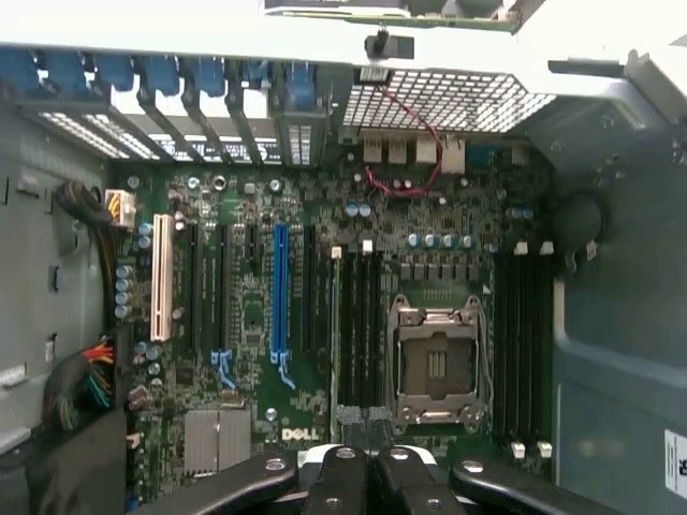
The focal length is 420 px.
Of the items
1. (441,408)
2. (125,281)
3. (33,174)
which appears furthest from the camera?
(441,408)

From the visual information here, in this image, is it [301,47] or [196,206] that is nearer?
[301,47]

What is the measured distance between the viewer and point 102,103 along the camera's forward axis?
0.20 metres

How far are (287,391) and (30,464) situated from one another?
0.513 feet

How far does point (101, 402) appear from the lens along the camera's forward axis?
26.9 centimetres

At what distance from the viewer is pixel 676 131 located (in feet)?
0.64

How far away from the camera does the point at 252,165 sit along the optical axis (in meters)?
0.31

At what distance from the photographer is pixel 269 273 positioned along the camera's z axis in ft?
1.01

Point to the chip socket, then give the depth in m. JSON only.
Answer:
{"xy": [435, 365], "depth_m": 0.314}

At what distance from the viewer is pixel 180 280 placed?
0.992 feet

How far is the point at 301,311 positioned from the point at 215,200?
0.10 m

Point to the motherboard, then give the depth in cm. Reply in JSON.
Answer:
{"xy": [247, 323], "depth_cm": 30.6}

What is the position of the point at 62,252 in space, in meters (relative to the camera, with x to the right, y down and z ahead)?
(-0.165, -0.006, 0.246)

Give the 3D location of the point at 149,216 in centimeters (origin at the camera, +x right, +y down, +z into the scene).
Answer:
(-13.8, -3.3, 30.2)

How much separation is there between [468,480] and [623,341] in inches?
8.60

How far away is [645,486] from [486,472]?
21.1 centimetres

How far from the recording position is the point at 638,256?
0.25m

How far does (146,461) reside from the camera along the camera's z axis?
29.7 cm

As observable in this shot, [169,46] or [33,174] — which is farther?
[33,174]
